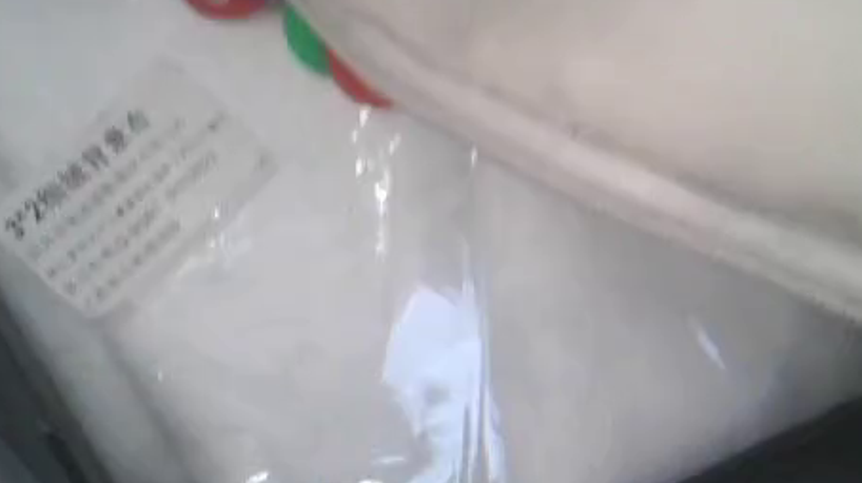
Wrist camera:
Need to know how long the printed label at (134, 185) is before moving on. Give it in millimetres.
51 mm

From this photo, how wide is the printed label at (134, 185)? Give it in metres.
0.033 m

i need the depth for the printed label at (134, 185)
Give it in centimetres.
19.2 cm

